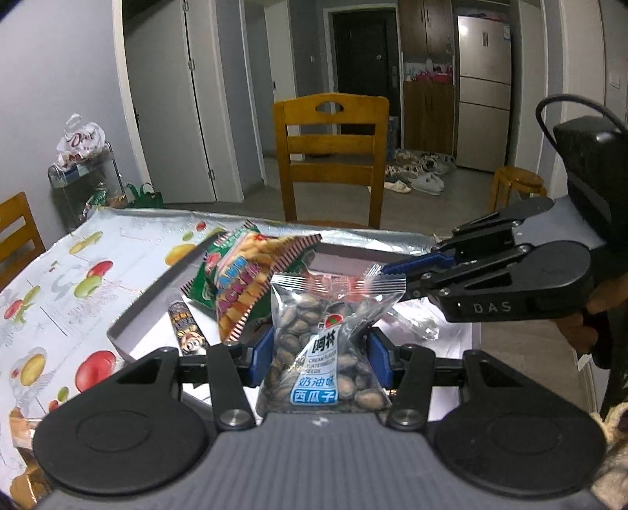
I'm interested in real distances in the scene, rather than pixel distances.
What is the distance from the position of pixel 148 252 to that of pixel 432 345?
0.401m

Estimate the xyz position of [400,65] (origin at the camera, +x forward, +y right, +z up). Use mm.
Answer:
(2744, 953, 2278)

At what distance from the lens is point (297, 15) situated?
243.5 cm

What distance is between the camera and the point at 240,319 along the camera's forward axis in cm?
20.6

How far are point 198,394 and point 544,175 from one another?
7.884 ft

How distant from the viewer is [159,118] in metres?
2.091

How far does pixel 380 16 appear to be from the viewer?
260.6 centimetres

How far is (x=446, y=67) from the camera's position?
249.8 cm

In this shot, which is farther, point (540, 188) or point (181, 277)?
point (540, 188)

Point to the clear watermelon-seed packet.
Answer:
(322, 344)

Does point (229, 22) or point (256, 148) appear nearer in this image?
point (229, 22)

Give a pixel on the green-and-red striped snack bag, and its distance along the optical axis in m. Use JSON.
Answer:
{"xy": [239, 275], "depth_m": 0.214}

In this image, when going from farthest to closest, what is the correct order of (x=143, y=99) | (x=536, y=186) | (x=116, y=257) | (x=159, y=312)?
1. (x=143, y=99)
2. (x=536, y=186)
3. (x=116, y=257)
4. (x=159, y=312)

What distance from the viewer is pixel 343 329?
135 mm

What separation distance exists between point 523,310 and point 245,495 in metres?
0.134

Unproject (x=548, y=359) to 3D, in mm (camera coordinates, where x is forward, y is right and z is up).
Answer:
(855, 935, -402)

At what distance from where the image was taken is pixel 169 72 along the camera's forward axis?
182.1 cm

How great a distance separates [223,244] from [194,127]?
2362 millimetres

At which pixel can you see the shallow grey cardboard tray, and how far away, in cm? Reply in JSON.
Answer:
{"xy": [157, 290], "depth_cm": 27.1}

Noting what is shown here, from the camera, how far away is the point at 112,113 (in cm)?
115.0

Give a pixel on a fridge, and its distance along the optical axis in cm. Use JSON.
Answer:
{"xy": [483, 90], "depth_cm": 222.1}
